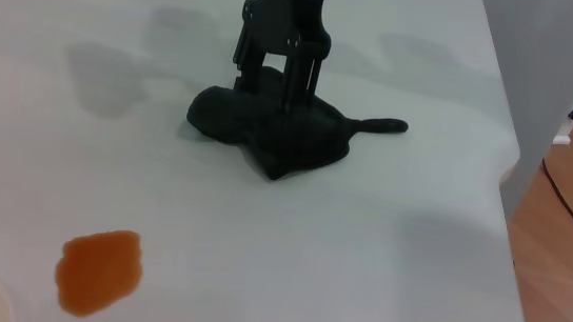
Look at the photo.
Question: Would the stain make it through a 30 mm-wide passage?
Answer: no

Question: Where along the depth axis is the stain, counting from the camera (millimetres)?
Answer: 348 mm

